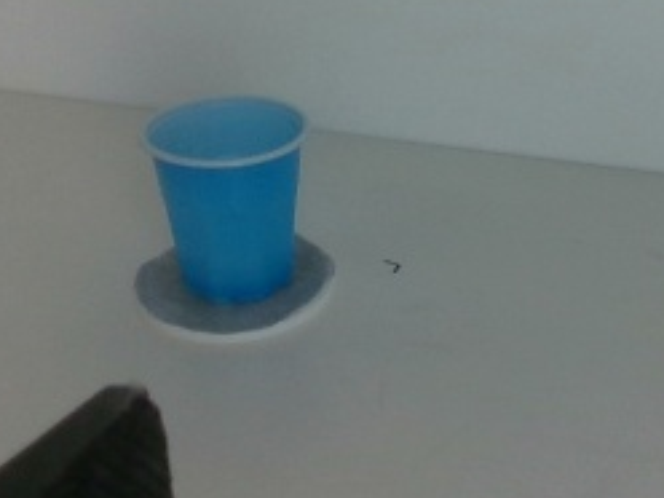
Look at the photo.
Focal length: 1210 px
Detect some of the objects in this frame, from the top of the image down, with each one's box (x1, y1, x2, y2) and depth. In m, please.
- blue plastic cup: [142, 96, 305, 305], 0.502 m
- gray round coaster: [134, 236, 335, 343], 0.538 m

